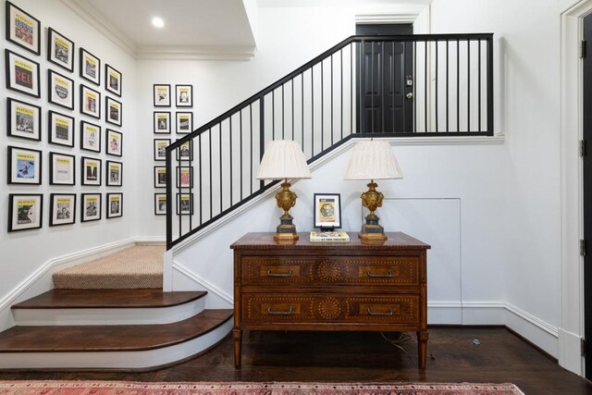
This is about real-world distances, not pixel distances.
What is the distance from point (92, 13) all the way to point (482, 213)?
13.7 feet

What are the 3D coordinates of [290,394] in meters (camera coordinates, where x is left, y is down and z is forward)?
(0.03, 1.15, 1.55)

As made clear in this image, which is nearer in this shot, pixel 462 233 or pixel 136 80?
pixel 462 233

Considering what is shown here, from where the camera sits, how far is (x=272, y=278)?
1.76 m

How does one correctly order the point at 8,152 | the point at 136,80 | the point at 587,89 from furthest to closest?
the point at 136,80
the point at 8,152
the point at 587,89

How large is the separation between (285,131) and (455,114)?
202 centimetres

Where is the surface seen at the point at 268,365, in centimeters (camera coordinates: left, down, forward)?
(19, 116, 183)

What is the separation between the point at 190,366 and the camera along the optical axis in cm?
181

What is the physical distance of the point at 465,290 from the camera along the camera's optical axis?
2.30 metres

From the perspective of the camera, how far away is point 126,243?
327cm

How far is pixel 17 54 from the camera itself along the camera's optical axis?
6.66 feet

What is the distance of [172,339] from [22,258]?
4.67 ft

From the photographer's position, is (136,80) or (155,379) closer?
(155,379)

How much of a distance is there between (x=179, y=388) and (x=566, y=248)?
262cm

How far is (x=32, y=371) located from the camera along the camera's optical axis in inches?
68.5

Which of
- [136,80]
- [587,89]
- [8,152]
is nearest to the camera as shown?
[587,89]

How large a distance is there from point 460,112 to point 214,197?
3094 mm

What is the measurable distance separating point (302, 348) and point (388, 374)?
0.63 metres

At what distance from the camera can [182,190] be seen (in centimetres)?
337

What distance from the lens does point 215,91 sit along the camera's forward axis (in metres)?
3.43

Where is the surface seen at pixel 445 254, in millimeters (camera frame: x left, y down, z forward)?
(-1299, 499, 2309)

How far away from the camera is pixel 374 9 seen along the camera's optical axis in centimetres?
354
